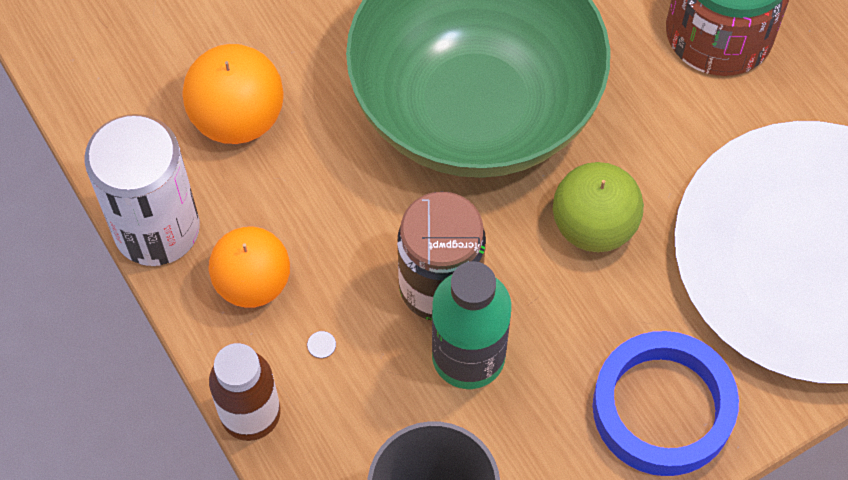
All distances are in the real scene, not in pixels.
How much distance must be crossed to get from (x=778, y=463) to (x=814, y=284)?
14.0 cm

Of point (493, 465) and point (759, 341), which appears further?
point (759, 341)

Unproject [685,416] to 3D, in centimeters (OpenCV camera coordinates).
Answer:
(18.9, 12.8, 116.9)

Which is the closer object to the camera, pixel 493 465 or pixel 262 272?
pixel 493 465

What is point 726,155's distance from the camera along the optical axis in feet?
4.057

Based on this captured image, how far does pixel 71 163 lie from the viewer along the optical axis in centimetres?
125.9

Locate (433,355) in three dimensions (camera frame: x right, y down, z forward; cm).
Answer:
(0.7, 8.4, 117.0)

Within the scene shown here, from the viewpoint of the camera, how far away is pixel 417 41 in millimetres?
1290

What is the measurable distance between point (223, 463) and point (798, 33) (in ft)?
3.585

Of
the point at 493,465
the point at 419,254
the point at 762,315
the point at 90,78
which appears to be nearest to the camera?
the point at 493,465

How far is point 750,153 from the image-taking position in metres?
1.242

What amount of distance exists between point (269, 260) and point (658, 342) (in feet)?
0.942

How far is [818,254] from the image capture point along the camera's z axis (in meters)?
1.220

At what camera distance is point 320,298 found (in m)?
1.209

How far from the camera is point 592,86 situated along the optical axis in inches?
48.81

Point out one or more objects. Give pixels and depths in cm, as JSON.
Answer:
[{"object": "jar", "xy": [436, 246], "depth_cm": 111.6}, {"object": "bottle", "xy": [244, 392], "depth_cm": 109.2}]

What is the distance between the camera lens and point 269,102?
122.2 centimetres

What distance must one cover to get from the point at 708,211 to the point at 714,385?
0.141 metres
